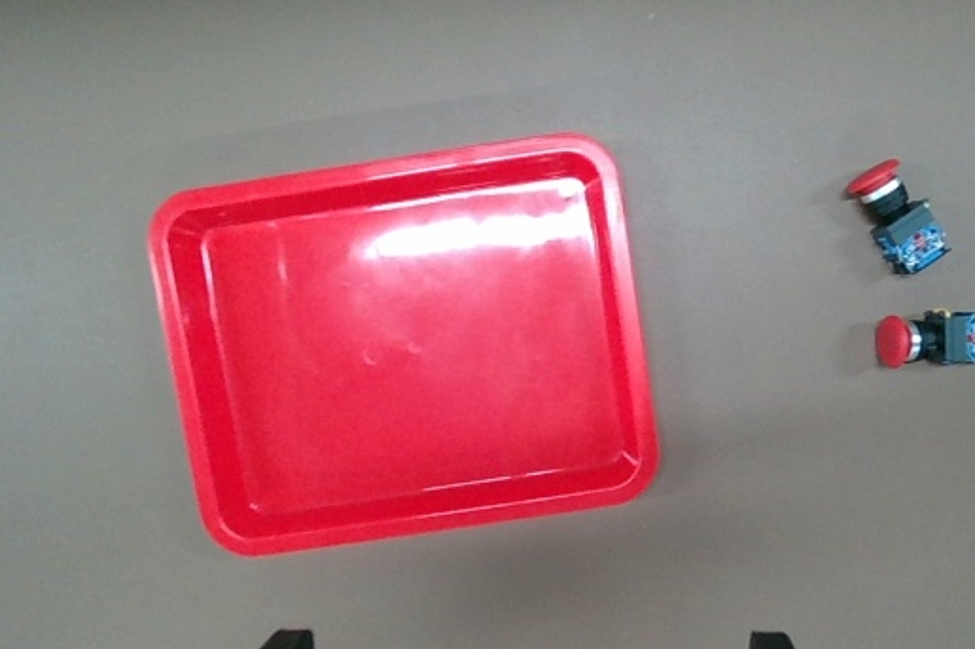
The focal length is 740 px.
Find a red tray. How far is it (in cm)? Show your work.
Position in the image: (407, 352)
Edges: (175, 380), (637, 311)
Apparent size = √((637 - 175)² + (380 - 311)²) = 467 px
Actual size ≈ 32.9 cm
Distance = focal length · actual size / apparent size = 740 · 32.9 / 467 = 52.1 cm
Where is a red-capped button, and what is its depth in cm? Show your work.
Position in the image: (896, 337)
Edges: (893, 316), (893, 368)
Apparent size = 368 - 316 = 52 px
Actual size ≈ 3.7 cm
Distance = focal length · actual size / apparent size = 740 · 3.7 / 52 = 52.7 cm
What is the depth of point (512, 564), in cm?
55.7
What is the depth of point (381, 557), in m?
0.556
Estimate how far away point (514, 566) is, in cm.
55.7
